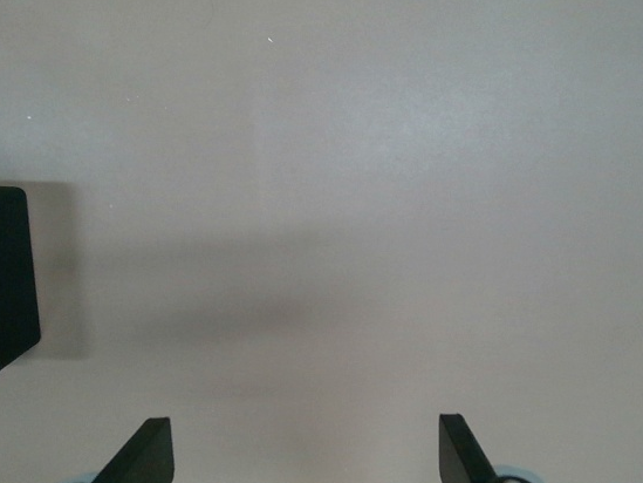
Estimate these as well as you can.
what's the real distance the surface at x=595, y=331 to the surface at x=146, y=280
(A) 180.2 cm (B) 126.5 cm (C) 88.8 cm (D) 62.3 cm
D
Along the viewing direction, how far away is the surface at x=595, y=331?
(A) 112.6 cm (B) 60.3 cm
B
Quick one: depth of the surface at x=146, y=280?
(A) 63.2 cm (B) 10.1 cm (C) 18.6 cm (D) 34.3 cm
A
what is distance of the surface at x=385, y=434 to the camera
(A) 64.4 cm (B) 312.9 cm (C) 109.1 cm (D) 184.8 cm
A
